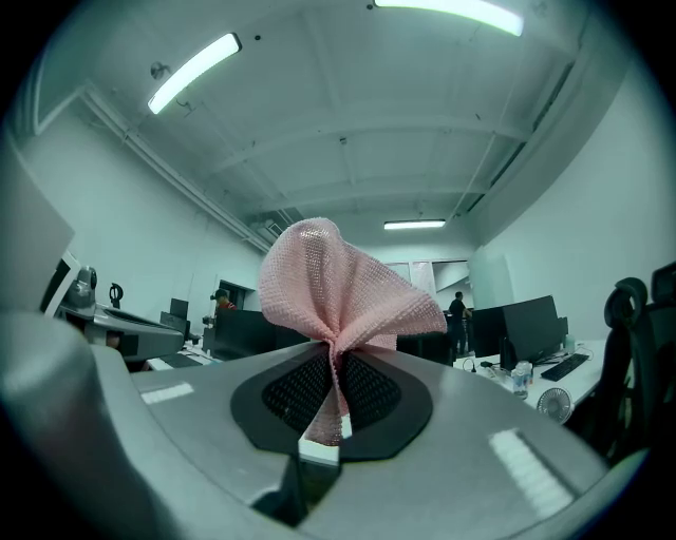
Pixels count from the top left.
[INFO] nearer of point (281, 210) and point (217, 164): point (217, 164)
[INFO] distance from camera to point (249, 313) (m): 0.94
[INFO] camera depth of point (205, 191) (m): 2.26
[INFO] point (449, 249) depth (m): 3.22
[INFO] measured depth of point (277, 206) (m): 3.27
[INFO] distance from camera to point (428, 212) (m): 3.52
